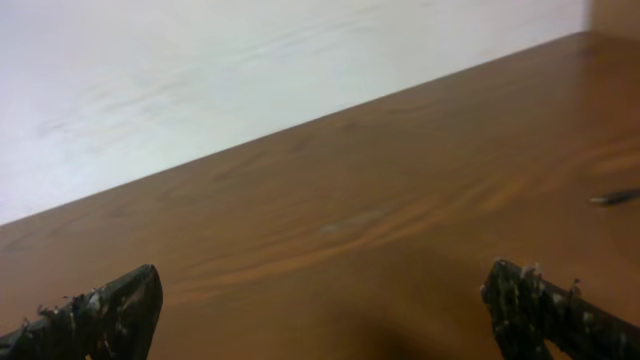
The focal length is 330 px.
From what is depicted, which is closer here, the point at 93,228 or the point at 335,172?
the point at 335,172

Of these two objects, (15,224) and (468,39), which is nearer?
(468,39)

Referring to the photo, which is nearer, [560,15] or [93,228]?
[93,228]

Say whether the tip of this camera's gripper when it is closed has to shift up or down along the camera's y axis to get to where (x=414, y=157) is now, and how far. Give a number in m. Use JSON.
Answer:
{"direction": "up", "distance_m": 0.062}

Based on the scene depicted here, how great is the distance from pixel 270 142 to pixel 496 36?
444mm

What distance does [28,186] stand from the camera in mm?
613

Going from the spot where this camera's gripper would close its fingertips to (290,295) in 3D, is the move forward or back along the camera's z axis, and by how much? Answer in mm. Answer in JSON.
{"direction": "forward", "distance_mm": 205}

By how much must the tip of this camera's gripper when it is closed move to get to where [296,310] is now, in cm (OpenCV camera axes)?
(-1.8, 8.1, 19.0)

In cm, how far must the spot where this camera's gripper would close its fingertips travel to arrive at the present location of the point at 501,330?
4.9

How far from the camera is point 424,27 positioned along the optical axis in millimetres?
549

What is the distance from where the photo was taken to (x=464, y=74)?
57.9cm

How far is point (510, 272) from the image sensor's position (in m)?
0.082

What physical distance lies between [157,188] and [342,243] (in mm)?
391

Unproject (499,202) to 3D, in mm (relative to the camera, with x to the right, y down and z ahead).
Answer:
(178, 23, 315)

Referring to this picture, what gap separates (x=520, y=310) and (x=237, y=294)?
28.7 cm

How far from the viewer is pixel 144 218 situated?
0.499 m

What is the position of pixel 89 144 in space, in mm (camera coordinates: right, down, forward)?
(-414, -62, 586)

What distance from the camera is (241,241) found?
384mm

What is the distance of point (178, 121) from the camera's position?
58.2cm

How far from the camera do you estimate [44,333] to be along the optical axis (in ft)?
0.207

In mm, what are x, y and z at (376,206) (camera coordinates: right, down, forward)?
(66, 31, 364)

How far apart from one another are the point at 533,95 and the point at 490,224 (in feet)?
0.878

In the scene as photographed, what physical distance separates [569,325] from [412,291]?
21.4cm

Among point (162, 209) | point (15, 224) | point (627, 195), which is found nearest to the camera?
point (627, 195)

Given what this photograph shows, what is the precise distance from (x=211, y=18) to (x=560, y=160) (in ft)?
1.677

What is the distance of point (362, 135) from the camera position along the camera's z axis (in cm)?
50.6

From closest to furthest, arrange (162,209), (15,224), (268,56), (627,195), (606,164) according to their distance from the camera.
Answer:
1. (627,195)
2. (606,164)
3. (162,209)
4. (268,56)
5. (15,224)
